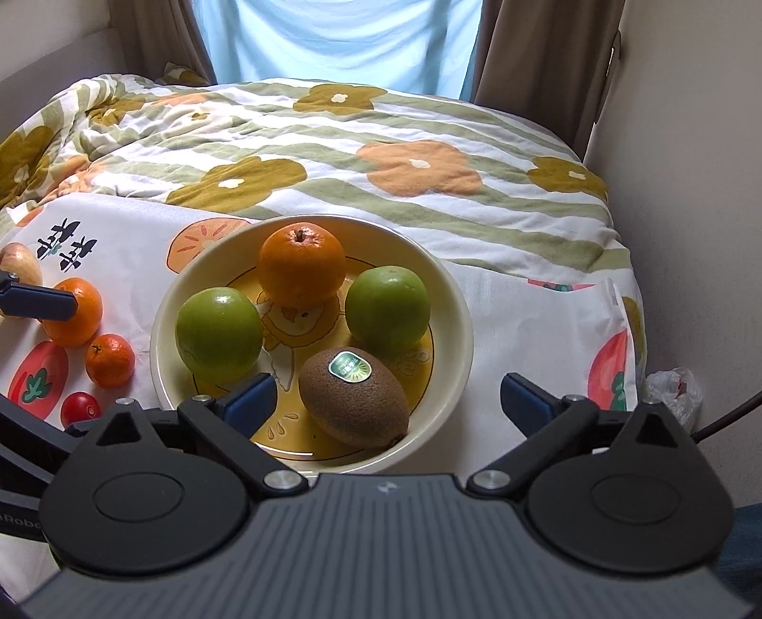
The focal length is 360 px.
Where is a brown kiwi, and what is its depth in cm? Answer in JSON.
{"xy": [355, 405], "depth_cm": 16.3}
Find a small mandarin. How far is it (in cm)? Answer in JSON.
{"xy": [111, 360], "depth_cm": 17.8}
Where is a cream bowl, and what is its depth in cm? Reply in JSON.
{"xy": [457, 305], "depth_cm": 22.3}
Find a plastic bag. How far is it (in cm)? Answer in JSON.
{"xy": [674, 386], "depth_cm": 51.4}
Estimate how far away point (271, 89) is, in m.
1.050
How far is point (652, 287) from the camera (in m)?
0.717
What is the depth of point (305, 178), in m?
0.689
